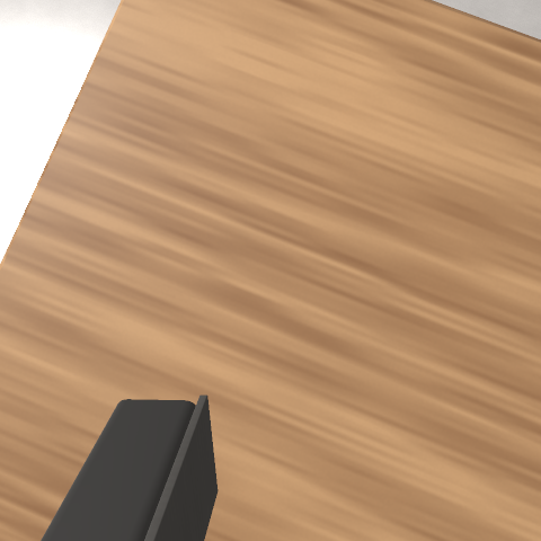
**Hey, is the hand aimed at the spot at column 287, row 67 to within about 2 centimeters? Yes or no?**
no

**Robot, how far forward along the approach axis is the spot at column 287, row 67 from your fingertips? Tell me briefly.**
Looks like 9.2 centimeters.

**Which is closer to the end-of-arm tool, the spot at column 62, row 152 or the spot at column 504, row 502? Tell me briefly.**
It's the spot at column 504, row 502.

